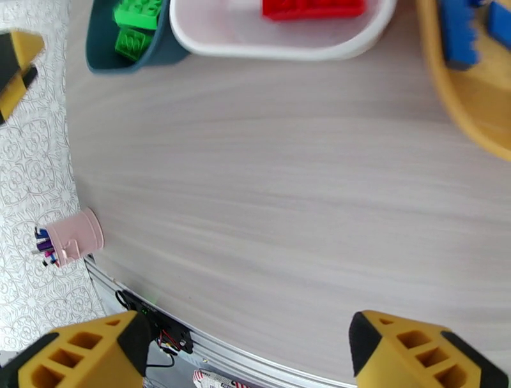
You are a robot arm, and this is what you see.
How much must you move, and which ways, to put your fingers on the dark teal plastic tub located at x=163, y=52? left 8.2 centimeters, up 10.6 centimeters, forward 18.2 centimeters
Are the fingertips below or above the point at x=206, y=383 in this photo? above
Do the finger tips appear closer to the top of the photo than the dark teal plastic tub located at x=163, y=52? no
